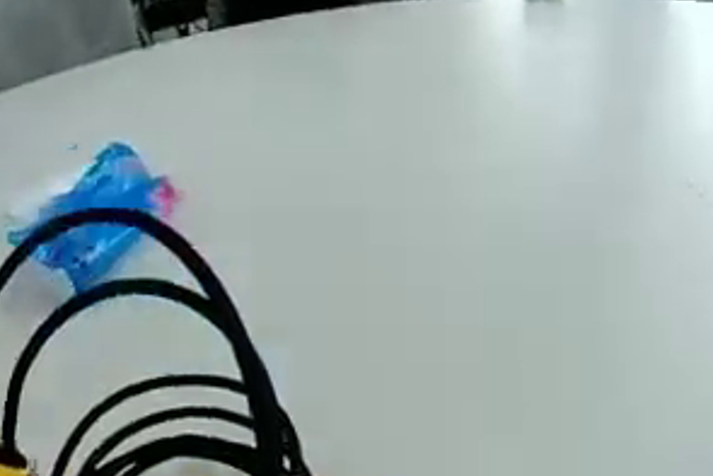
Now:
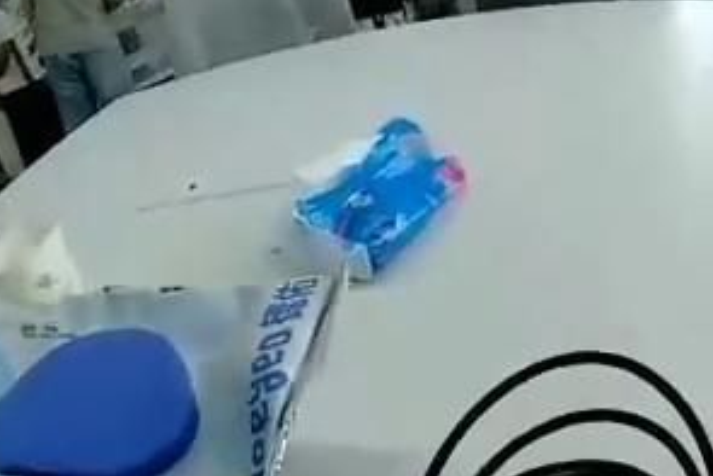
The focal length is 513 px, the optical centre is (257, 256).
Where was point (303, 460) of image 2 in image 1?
hidden
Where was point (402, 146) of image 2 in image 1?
[116, 170]
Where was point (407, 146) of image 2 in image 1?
[121, 169]
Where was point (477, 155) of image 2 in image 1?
[200, 171]
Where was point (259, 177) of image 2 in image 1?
[12, 206]
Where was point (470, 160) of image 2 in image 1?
[192, 177]
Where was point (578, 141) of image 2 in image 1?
[303, 147]
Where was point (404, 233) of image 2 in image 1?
[106, 255]
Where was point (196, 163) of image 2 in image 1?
out of view
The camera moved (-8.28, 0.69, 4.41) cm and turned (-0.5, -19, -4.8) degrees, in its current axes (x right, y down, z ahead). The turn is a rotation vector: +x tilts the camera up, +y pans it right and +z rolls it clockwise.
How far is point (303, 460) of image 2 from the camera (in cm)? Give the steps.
In image 1: hidden, so can't triangulate
Depth by eye ≈ 23.3 cm
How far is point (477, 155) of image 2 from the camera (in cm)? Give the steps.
In image 1: (200, 171)
Lens distortion: too large to triangulate
Depth by eye ≈ 41.3 cm
